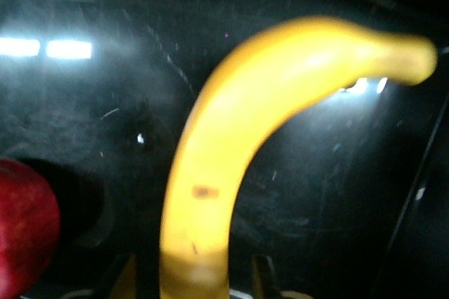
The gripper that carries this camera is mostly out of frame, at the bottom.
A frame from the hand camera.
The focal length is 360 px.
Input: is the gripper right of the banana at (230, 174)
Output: Nope.
